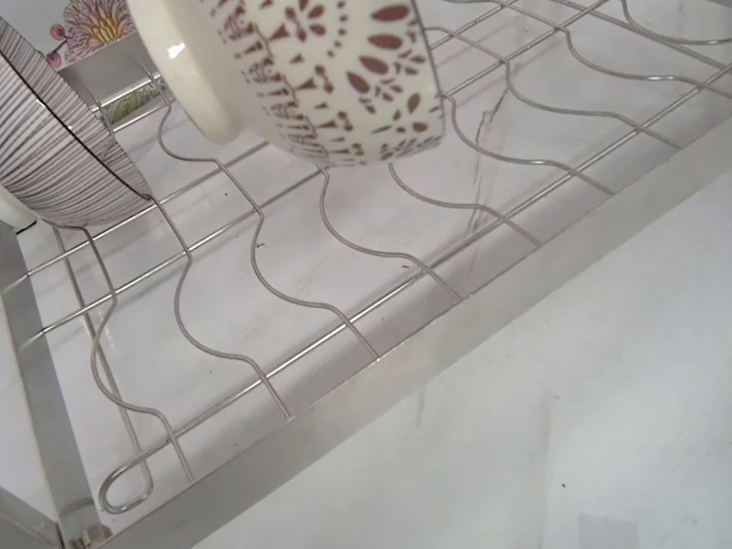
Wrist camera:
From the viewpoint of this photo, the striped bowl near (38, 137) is 21.6cm away.
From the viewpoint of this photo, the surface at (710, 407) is 21.7cm away.
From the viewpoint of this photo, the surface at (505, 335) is 24.7cm away.
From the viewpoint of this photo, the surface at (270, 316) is 27.0cm away.
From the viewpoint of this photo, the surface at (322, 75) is 12.4cm away.
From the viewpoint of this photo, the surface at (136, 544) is 14.8cm away.
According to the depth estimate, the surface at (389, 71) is 12.5cm from the camera.
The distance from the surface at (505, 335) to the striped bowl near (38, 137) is 21.2cm.
